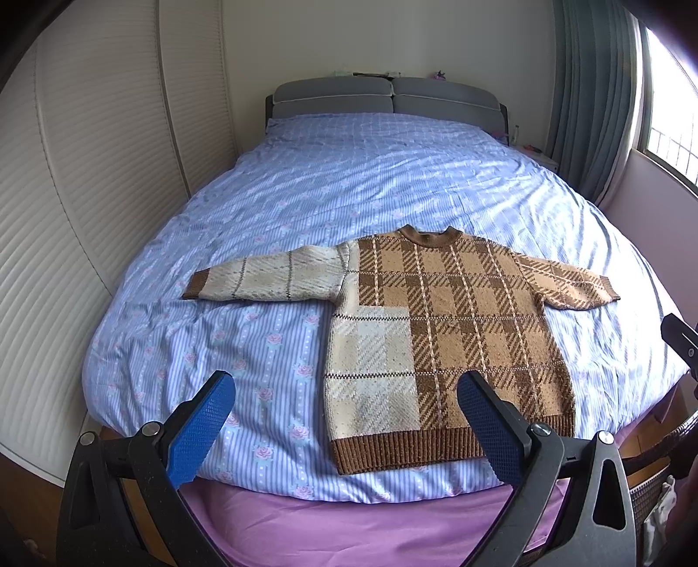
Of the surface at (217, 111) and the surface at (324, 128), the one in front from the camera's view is the surface at (324, 128).
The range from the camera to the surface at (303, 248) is 518 mm.
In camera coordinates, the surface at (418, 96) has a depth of 1520 mm.
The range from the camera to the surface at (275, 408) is 330 mm.
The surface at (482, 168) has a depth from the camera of 922 mm.
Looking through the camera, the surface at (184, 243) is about 612 mm away.
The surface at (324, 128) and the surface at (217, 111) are 1071 mm apart.
